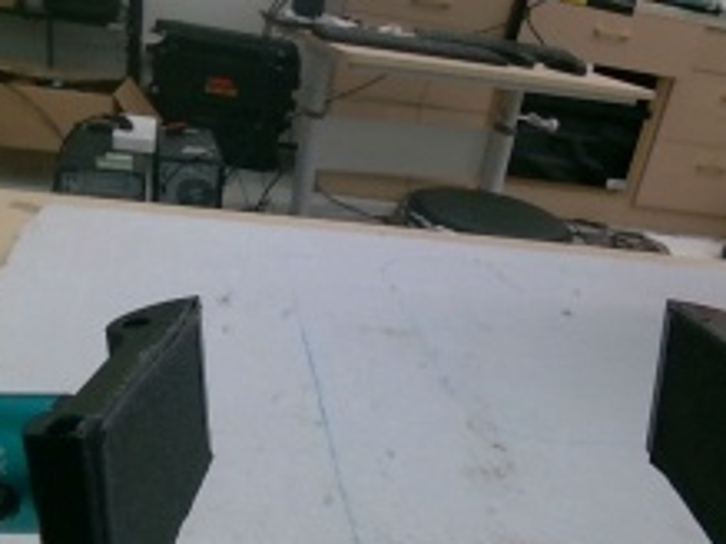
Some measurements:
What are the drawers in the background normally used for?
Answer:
Storing items
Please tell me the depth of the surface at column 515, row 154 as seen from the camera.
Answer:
around 2.98m
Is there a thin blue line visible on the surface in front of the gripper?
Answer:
Yes, a thin blue line runs along the surface.
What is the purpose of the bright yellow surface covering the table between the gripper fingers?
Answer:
The surface covering the table is white, not bright yellow.
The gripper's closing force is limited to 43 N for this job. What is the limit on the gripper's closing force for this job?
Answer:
43 N
